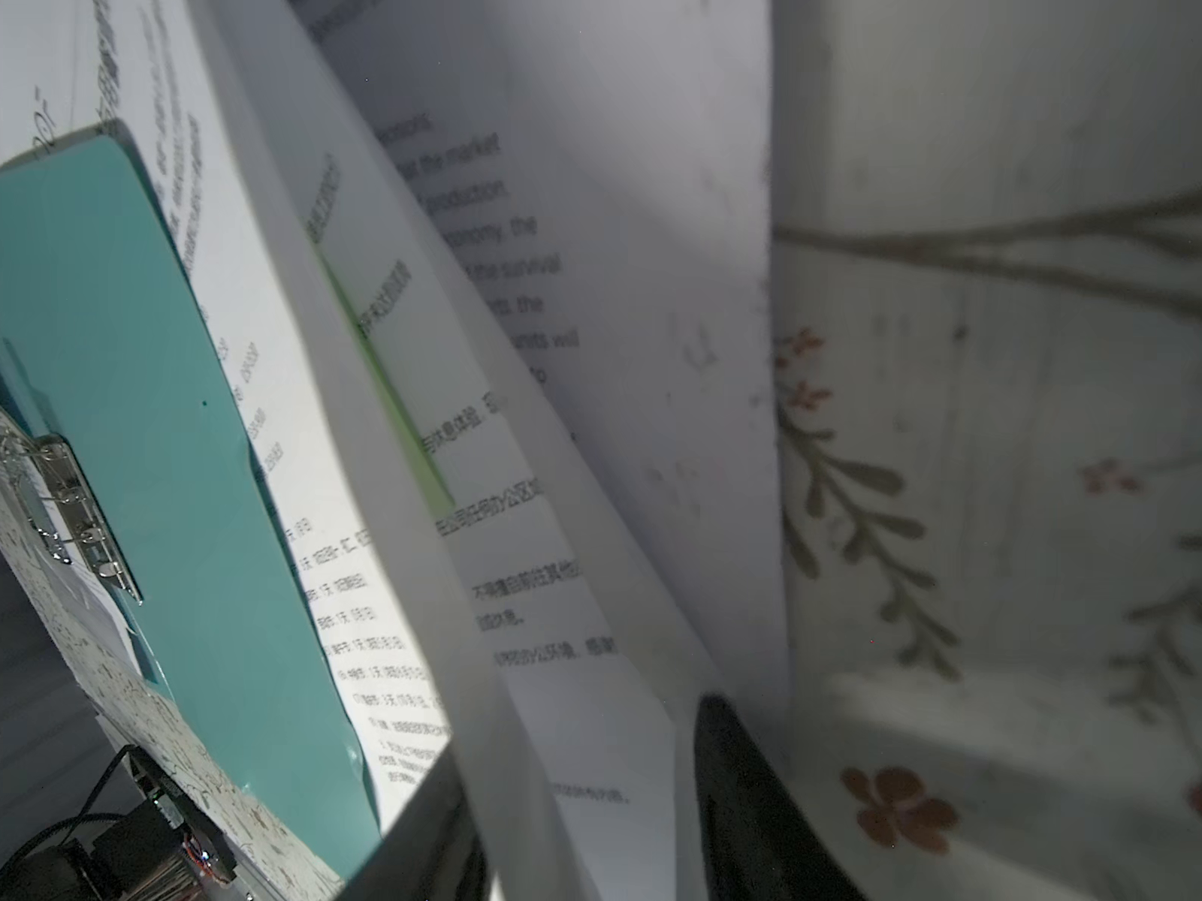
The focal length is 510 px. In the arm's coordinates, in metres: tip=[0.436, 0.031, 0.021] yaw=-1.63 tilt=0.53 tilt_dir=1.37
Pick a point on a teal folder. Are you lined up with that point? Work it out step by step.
Teal folder: at (44, 254)
Where the gripper would land: (607, 712)
Error right in the picture ≈ -0.226 m
Error up in the picture ≈ 0.071 m
Picture right, in the arm's axes = (cos(yaw), sin(yaw)) = (cos(-1.63), sin(-1.63)) = (-0.059, -0.998)
Picture up, in the arm's axes = (-sin(yaw), cos(yaw)) = (0.998, -0.059)
Move = error right × picture right + error up × picture up = -0.226 × (-0.059, -0.998) + 0.071 × (0.998, -0.059) = (0.084, 0.221) m
Goal = tip + move = (0.436, 0.031) + (0.084, 0.221) = (0.520, 0.252) m
Length of the move = √(0.084² + 0.221²) = 0.236 m
Lined up (within 0.02 m)? 0.236 ≥ 0.02, so no
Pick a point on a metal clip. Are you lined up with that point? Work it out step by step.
Metal clip: at (104, 549)
Where the gripper would land: (607, 712)
Error right in the picture ≈ -0.333 m
Error up in the picture ≈ -0.083 m (as if seen from straight overhead; perspective puts the point's pixel above the landing spot)
Picture right, in the arm's axes = (cos(yaw), sin(yaw)) = (cos(-1.63), sin(-1.63)) = (-0.059, -0.998)
Picture up, in the arm's axes = (-sin(yaw), cos(yaw)) = (0.998, -0.059)
Move = error right × picture right + error up × picture up = -0.333 × (-0.059, -0.998) + (-0.083) × (0.998, -0.059) = (-0.063, 0.337) m
Goal = tip + move = (0.436, 0.031) + (-0.063, 0.337) = (0.373, 0.368) m
Length of the move = √((-0.063)² + 0.337²) = 0.343 m
Lined up (within 0.02 m)? 0.343 ≥ 0.02, so no
